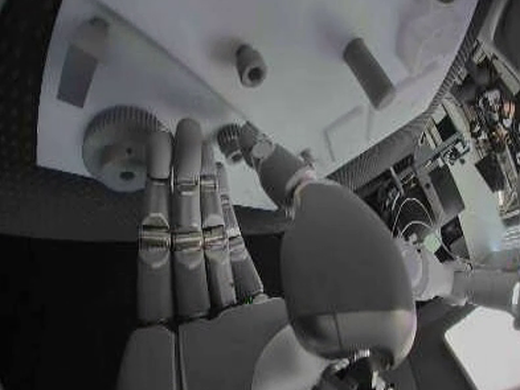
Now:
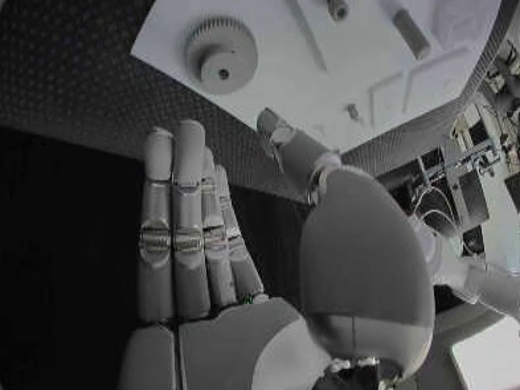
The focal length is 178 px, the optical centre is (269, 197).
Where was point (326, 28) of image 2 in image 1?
[241, 93]
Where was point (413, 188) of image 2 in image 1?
[386, 192]
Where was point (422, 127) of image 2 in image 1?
[389, 145]
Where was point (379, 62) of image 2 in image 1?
[330, 105]
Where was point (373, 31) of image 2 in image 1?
[316, 73]
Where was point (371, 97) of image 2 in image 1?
[326, 137]
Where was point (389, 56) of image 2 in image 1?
[343, 94]
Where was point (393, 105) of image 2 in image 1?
[354, 138]
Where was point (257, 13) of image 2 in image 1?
[150, 94]
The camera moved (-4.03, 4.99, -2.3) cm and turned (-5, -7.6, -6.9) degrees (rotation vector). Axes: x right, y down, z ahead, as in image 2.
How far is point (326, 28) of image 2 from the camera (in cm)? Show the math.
In image 1: (241, 93)
Lens distortion: too large to triangulate
Depth ≈ 11.3 cm
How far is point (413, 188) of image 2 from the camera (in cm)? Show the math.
In image 1: (386, 192)
Lens distortion: too large to triangulate
Depth ≈ 122.7 cm
